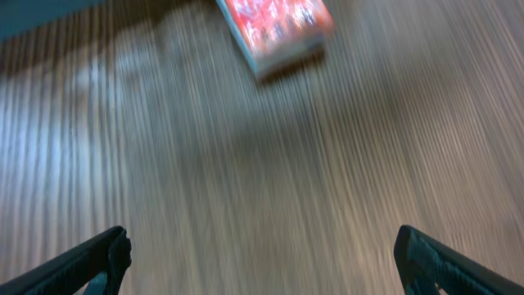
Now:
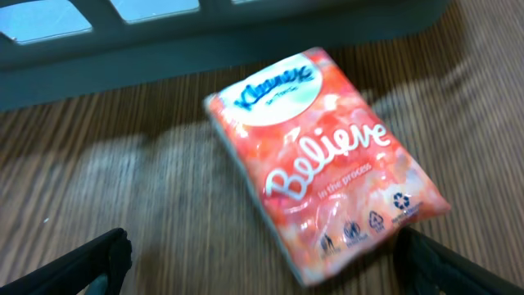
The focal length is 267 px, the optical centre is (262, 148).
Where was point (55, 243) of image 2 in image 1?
[120, 89]
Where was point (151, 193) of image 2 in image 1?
[171, 49]
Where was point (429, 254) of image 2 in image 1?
on the gripper
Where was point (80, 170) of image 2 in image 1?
[119, 47]
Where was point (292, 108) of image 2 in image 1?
out of view
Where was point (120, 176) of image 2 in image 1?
[147, 44]
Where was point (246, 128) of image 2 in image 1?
out of view
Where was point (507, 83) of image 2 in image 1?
out of view
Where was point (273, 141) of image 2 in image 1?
out of view
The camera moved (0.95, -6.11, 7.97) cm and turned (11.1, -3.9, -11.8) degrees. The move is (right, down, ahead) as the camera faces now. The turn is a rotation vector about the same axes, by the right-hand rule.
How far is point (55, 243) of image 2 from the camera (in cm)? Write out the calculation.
Match in image 1: (120, 89)
Lens distortion: small
Without the rotation = (120, 89) rotated by (-11.1, 3.9, 11.8) degrees = (155, 118)
Parallax in y = 118 − 243 = -125 px
Pixels from centre = 118 − 148 = -30 px
Depth = (focal length × move down − pixels from centre × move ahead) / parallax = (267 × (-6.11) − (-30) × 7.97) / (-125) = (-1631.37 − (-239.1)) / (-125) = -1392.27 / (-125) = 11.1 cm
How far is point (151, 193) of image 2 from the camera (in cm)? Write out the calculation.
Match in image 1: (171, 49)
Lens distortion: small
Without the rotation = (171, 49) rotated by (-11.1, 3.9, 11.8) degrees = (210, 92)
Parallax in y = 92 − 193 = -101 px
Pixels from centre = 92 − 148 = -56 px
Depth = (focal length × move down − pixels from centre × move ahead) / parallax = (267 × (-6.11) − (-56) × 7.97) / (-101) = (-1631.37 − (-446.32)) / (-101) = -1185.05 / (-101) = 11.7 cm
